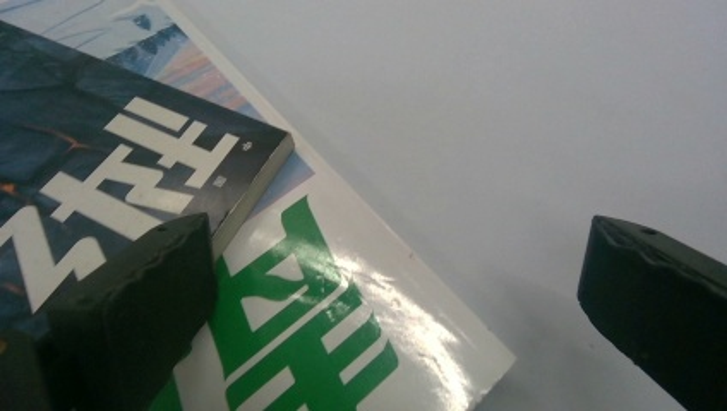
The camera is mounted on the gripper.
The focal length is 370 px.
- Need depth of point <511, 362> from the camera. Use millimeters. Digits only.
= 86
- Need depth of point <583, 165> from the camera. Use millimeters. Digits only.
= 133
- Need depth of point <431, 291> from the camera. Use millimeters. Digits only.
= 95
